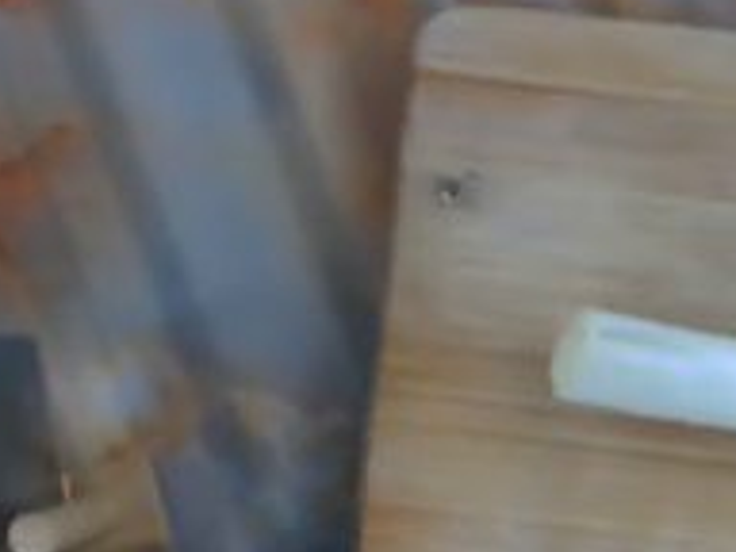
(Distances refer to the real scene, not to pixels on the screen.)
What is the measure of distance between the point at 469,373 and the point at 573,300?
0.096ft

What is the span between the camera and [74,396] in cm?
41.7

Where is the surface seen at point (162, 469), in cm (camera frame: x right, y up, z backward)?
(-5.0, -4.7, -41.7)

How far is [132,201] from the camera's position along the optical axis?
16.54 inches

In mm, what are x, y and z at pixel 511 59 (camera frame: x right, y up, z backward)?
(33, 50, -406)

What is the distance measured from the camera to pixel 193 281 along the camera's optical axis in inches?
16.50

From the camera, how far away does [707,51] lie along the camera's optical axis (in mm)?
407

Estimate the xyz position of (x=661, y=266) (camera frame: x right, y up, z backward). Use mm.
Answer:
(68, 2, -404)

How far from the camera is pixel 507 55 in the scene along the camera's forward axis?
16.00 inches

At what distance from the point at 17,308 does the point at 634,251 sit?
0.15m

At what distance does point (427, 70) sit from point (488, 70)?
0.01 m

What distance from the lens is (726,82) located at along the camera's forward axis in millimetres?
407

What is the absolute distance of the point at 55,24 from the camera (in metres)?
0.42

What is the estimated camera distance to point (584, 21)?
0.41m

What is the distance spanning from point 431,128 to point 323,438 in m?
0.08

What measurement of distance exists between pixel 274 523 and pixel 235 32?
0.12 metres

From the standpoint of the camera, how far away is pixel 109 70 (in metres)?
0.42

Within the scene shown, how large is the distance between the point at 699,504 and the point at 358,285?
0.10 m
